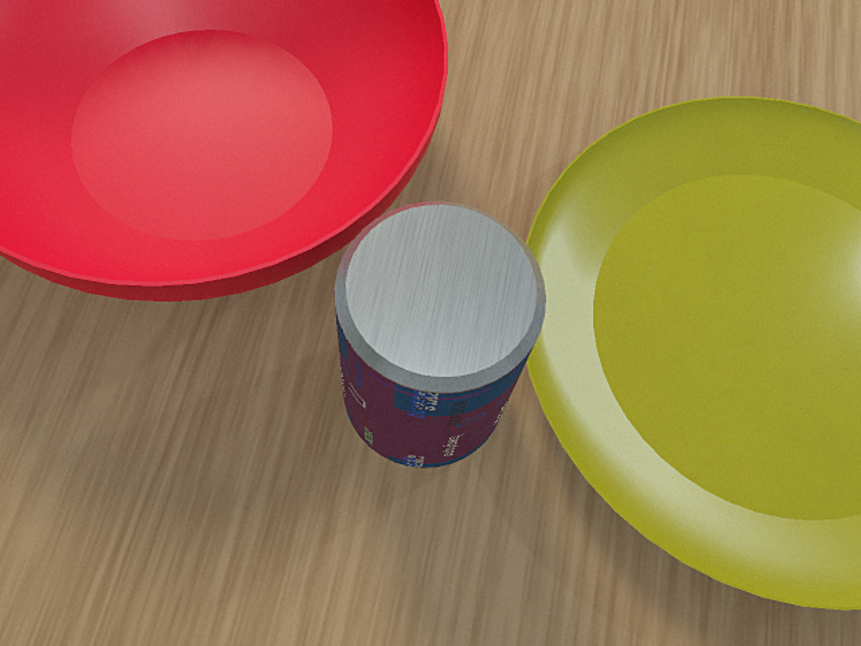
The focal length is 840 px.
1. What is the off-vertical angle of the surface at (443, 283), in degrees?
about 90°
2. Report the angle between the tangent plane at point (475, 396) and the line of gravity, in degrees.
about 0°
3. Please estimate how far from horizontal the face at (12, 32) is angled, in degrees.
about 42°
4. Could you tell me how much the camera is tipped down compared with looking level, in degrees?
about 66°
